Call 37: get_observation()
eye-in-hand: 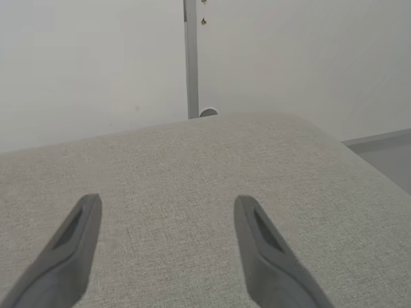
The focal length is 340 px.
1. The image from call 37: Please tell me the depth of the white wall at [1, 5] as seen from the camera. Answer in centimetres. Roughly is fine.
45 cm
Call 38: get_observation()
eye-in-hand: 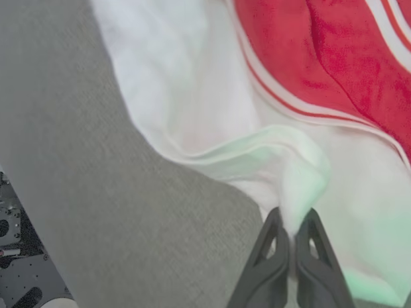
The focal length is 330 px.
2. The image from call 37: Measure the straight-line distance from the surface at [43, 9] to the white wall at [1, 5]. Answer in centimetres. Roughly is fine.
6 cm
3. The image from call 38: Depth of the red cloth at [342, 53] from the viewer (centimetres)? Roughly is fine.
17 cm
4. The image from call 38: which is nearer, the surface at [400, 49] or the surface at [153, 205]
The surface at [400, 49]
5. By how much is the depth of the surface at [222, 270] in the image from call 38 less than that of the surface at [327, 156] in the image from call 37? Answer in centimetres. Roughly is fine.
22 cm
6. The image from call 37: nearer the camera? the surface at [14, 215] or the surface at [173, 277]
The surface at [173, 277]
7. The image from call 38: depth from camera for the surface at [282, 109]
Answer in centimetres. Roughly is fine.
16 cm
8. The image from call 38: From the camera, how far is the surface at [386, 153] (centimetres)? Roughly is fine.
14 cm
